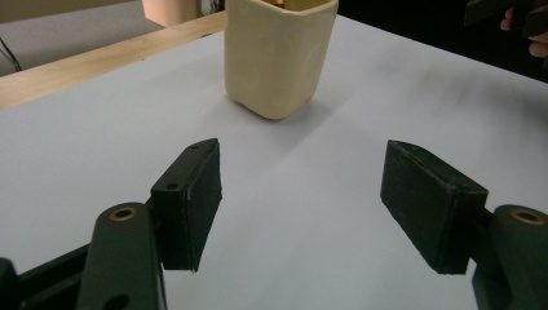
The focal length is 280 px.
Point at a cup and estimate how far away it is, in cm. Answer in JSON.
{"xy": [278, 54], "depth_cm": 23.4}
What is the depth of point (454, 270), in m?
0.075
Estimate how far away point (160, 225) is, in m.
0.072
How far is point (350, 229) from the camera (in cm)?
20.9
